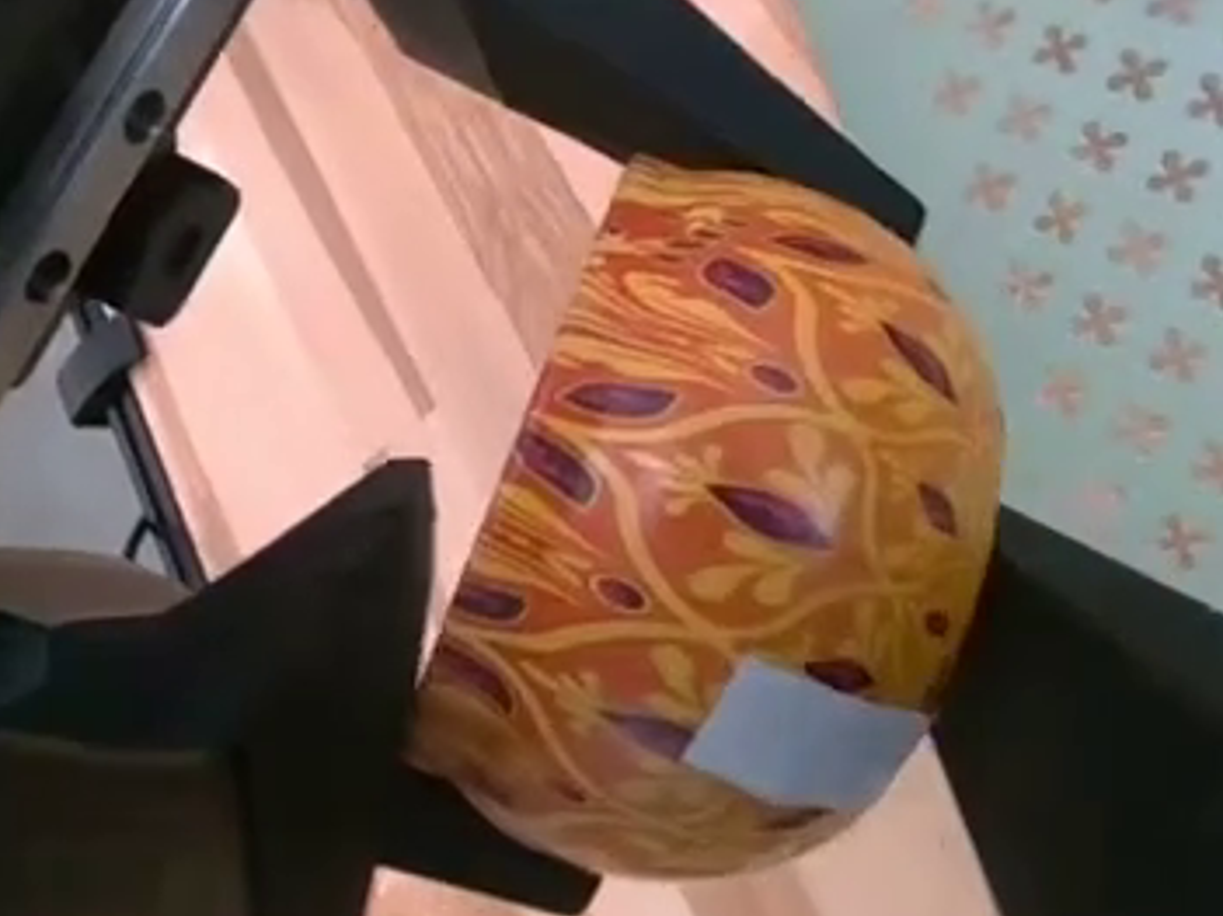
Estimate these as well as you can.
### Smaller in real life: the orange patterned bowl @ (729, 562) or the small pale sticker?
The small pale sticker

### relative to the small pale sticker, is the orange patterned bowl @ (729, 562) down or up in the photo
Up

